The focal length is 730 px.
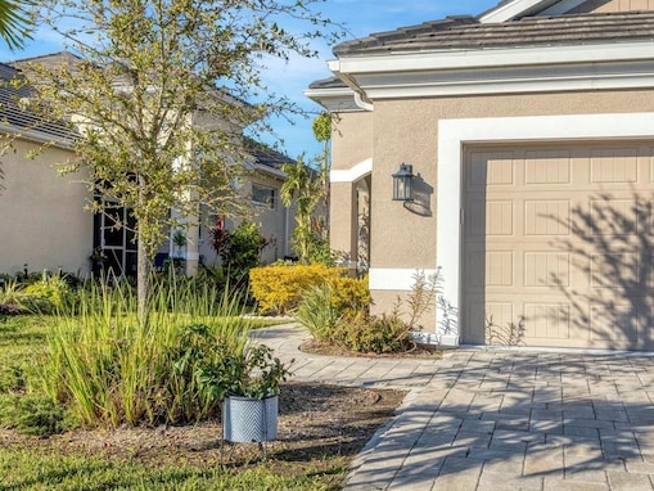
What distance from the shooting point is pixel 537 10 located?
33.5 ft

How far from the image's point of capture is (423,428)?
543cm

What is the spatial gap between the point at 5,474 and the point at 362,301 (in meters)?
5.90

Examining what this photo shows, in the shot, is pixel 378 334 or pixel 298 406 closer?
pixel 298 406

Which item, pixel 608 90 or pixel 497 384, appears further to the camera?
pixel 608 90

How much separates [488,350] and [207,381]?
503cm

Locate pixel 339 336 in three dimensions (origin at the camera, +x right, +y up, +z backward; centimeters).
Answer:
(16, -113, -901)

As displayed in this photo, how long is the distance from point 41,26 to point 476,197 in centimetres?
538

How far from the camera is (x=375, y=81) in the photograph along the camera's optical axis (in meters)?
9.35

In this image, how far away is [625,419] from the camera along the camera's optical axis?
5.69m

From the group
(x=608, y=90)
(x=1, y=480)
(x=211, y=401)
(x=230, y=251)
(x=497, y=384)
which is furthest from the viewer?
(x=230, y=251)

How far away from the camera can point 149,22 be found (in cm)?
612

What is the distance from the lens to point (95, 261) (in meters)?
16.9

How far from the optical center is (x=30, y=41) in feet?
18.7

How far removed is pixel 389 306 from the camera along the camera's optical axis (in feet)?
30.7

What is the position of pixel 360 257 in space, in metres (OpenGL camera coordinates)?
(0.67, -0.24, -14.45)

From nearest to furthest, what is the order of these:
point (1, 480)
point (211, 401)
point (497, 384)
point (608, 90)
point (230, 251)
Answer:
1. point (1, 480)
2. point (211, 401)
3. point (497, 384)
4. point (608, 90)
5. point (230, 251)

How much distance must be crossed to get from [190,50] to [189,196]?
4.26 feet

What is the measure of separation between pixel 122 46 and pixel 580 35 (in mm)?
5537

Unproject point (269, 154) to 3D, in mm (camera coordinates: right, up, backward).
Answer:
(-633, 993, -7953)

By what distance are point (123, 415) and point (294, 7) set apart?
3.79 m

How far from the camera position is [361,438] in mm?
5252

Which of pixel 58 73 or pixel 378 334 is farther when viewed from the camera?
pixel 378 334
